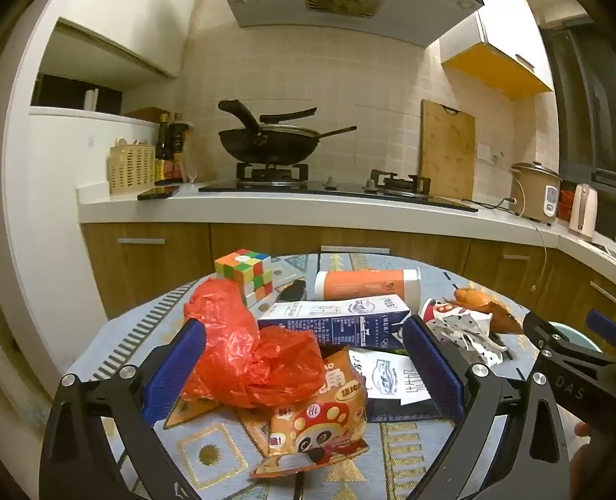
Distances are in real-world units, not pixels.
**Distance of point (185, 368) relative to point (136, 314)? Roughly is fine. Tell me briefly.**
Roughly 10 inches in a straight line.

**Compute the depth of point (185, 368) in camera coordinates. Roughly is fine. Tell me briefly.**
Roughly 3 inches.

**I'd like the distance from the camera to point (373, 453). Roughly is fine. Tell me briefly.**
Estimated at 5 inches.

